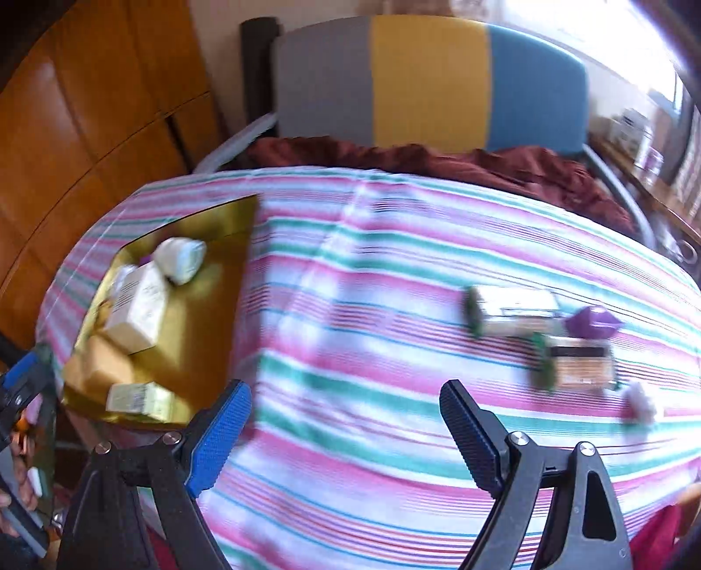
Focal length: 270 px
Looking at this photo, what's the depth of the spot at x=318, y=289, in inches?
10.8 inches.
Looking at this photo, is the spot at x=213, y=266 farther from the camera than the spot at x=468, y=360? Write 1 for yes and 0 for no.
1
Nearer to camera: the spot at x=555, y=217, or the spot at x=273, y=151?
The spot at x=555, y=217.
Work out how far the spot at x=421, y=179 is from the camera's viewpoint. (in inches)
14.8 inches.
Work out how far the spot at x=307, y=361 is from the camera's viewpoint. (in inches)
9.1 inches.
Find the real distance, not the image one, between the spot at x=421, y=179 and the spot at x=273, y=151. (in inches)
13.1 inches.
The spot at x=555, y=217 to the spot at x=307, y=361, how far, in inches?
16.4 inches.
